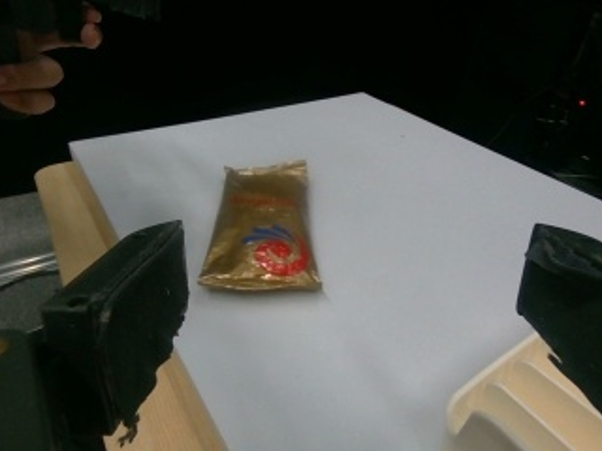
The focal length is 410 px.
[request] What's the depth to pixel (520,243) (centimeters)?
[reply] 40.3 cm
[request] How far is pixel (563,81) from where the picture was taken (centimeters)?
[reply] 173.2 cm
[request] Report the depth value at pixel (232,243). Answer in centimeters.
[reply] 34.7 cm
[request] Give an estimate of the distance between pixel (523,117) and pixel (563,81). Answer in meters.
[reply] 0.411 m
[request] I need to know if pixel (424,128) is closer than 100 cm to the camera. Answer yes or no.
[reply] yes
